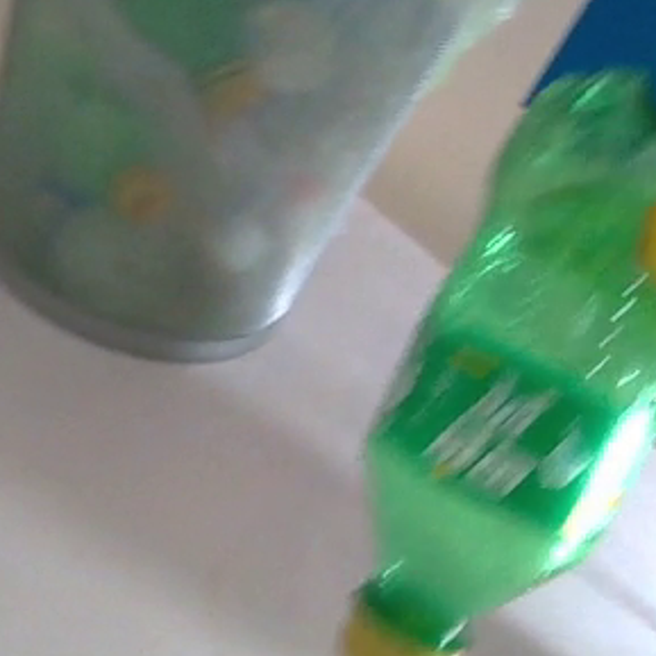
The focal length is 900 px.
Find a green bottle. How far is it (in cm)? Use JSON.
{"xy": [520, 418], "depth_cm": 19.8}
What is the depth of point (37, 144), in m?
0.466
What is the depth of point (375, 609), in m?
0.227
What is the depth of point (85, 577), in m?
0.388
